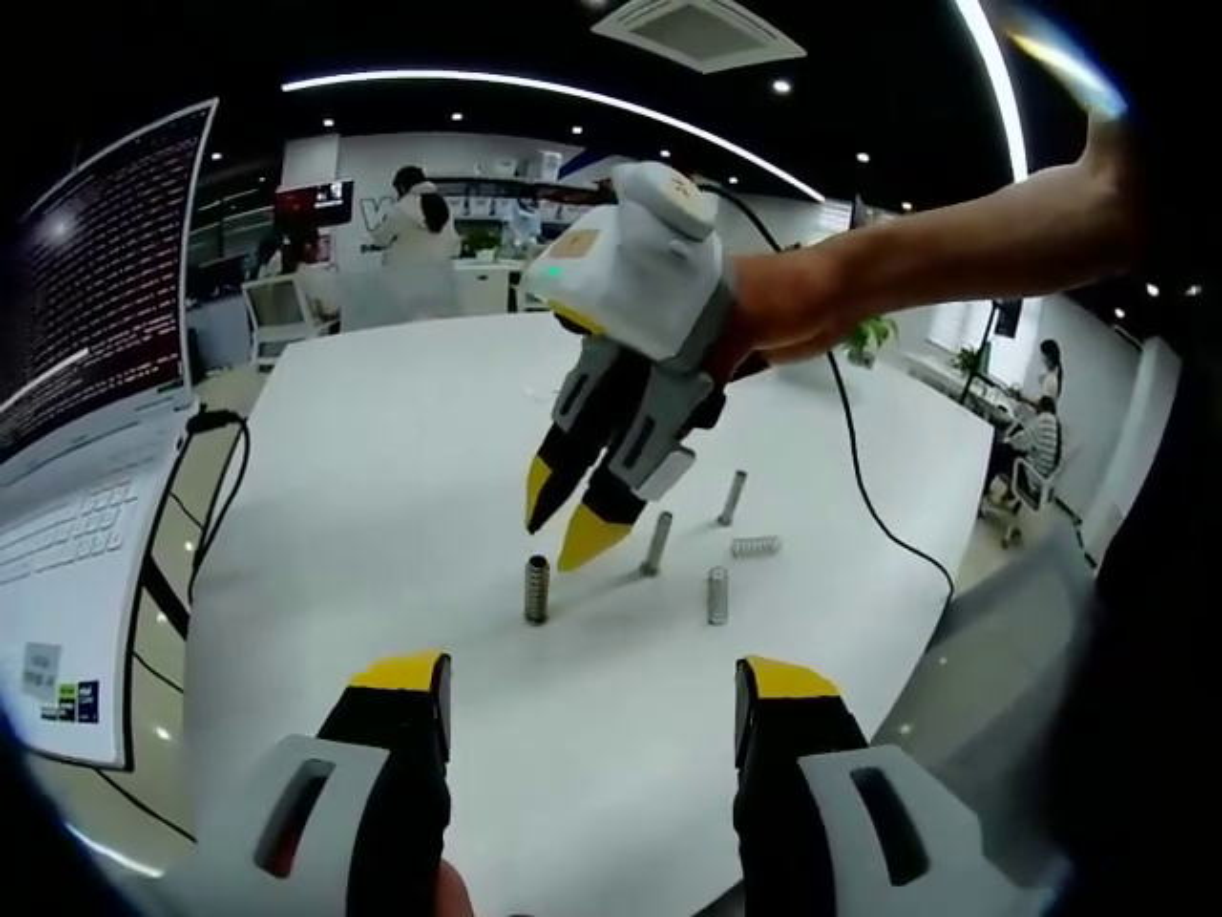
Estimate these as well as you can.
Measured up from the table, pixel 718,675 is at 0.0 cm.
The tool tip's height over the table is 12.7 cm.
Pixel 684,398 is 17.4 cm above the table.
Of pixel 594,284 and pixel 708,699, pixel 708,699 is lower.
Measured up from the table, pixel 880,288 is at 25.1 cm.
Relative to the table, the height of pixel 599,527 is 10.3 cm.
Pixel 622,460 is 13.7 cm above the table.
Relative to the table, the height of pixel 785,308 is 22.4 cm.
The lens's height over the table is 23.8 cm.
